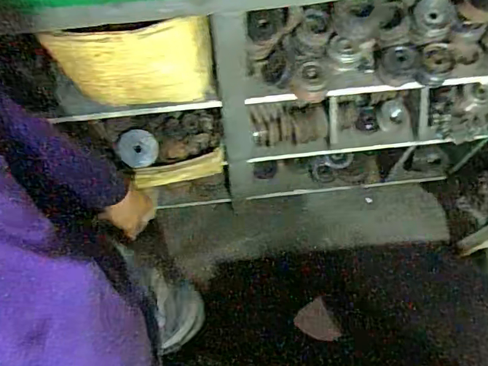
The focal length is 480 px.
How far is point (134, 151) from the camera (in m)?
0.99
